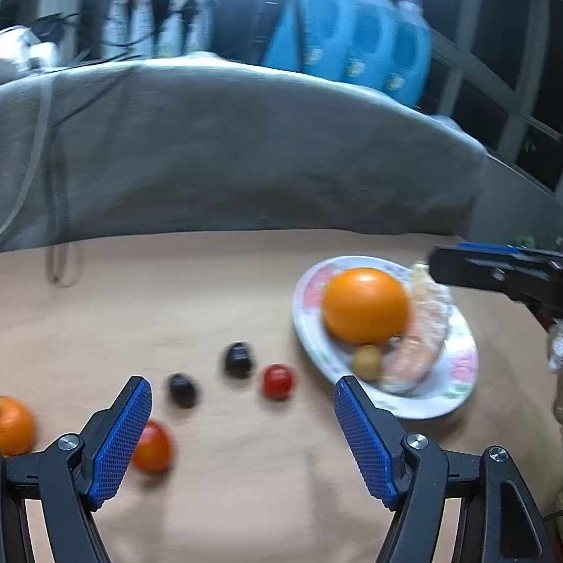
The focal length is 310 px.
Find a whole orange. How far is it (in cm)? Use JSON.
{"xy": [365, 304], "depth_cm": 21.4}
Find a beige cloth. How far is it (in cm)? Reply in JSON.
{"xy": [263, 519], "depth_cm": 14.4}
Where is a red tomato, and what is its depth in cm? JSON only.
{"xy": [154, 454], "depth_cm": 14.8}
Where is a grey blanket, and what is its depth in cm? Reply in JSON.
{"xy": [184, 144], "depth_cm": 26.3}
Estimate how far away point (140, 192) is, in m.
0.288
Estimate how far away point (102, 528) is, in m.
0.124
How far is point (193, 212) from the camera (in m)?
0.323
